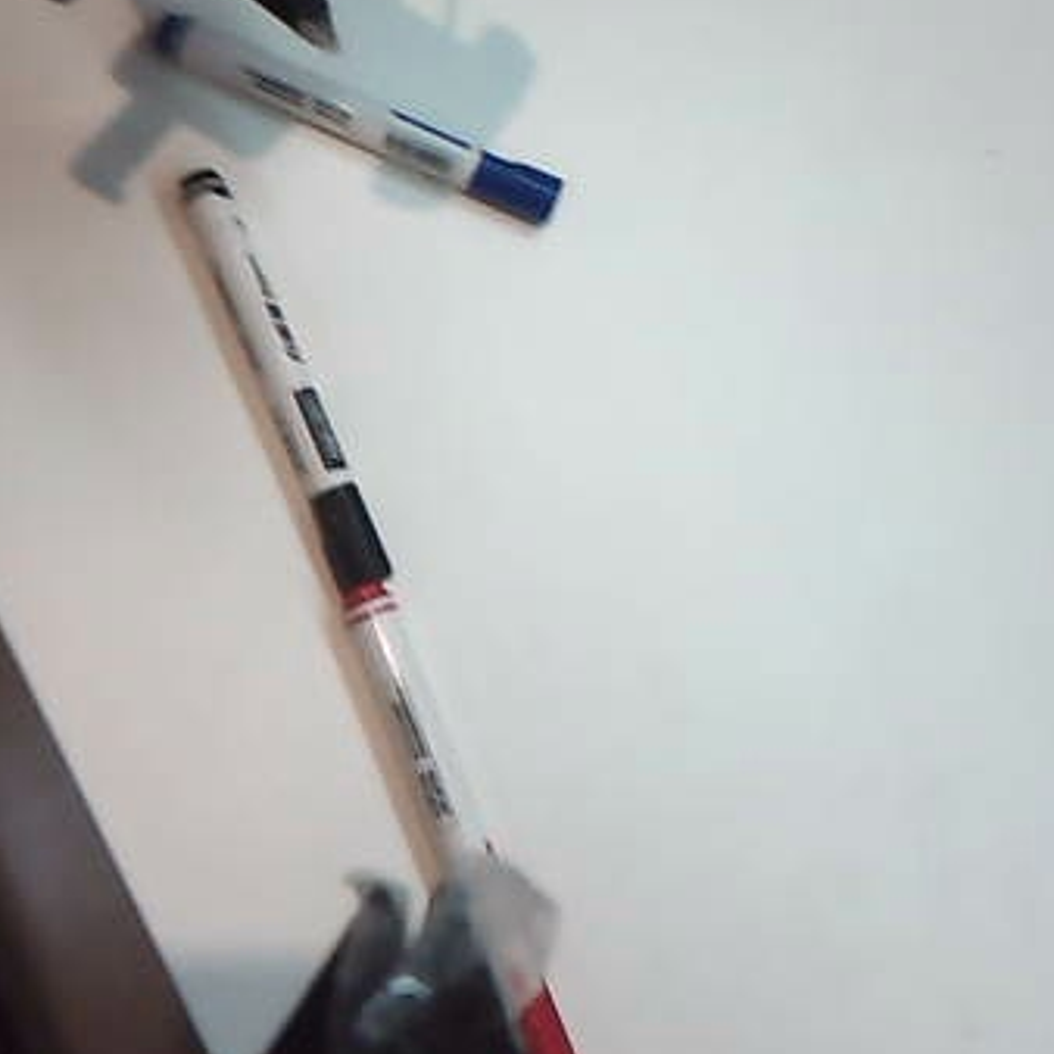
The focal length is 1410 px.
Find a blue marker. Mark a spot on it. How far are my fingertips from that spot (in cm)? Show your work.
Where the fingertips would meet: pixel (421, 897), depth ≈ 9.6 cm
Blue marker: pixel (219, 60), depth ≈ 47.2 cm
Ahead = object depth - fingertip depth = 47.2 - 9.6 = 37.6 cm
Right of the fingertips ≈ -10.2 cm
Down from the fingertips ≈ -13.2 cm
Straight-line distance = √(ahead² + right² + down²) = √(37.6² + (-10.2)² + (-13.2)²) = 41.1 cm
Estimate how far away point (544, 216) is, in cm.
48.9
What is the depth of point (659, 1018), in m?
0.410
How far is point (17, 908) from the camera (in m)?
1.074
